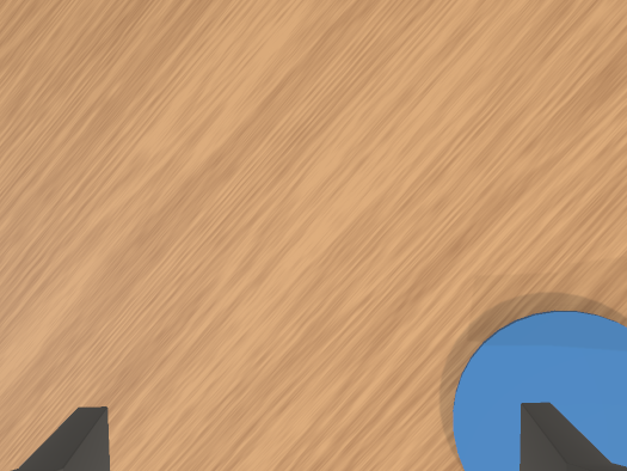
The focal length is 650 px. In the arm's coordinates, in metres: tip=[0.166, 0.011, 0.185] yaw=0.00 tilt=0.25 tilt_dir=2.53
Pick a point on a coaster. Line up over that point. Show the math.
Coaster: pixel (583, 385)
Going straight down, the gripper lands at: (366, 359)
Error right in the image ≈ 0.083 m
Error up in the image ≈ -0.006 m
Image right, in the arm's axes = (cos(yaw), sin(yaw)) = (cos(0.00), sin(0.00)) = (1.000, 0.000)
Image up, in the arm's axes = (-sin(yaw), cos(yaw)) = (0.000, 1.000)
Move = error right · image right + error up · image up = 0.083 · (1.000, 0.000) + (-0.006) · (0.000, 1.000) = (0.083, -0.006) m
Target = tip + move = (0.166, 0.011) + (0.083, -0.006) = (0.249, 0.005) m
Length of the move = √(0.083² + (-0.006)²) = 0.083 m
Already lined up (within 0.02 m)? 0.083 ≥ 0.02, so no
